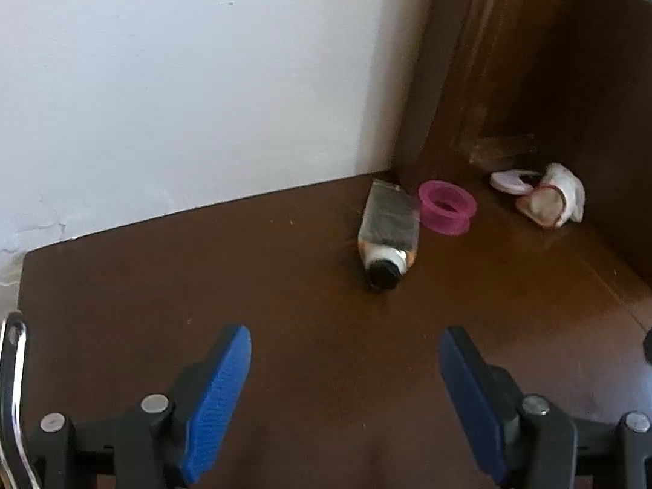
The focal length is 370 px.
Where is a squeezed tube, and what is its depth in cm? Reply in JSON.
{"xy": [387, 232], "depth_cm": 23.4}
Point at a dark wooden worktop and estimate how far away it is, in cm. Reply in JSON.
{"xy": [248, 280], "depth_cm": 20.8}
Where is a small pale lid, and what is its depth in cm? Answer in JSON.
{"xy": [512, 183], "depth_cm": 29.9}
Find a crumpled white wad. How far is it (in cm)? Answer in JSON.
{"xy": [557, 198], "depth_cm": 26.4}
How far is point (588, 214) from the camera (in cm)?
30.8
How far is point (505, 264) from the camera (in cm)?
24.5
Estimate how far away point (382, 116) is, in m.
0.268
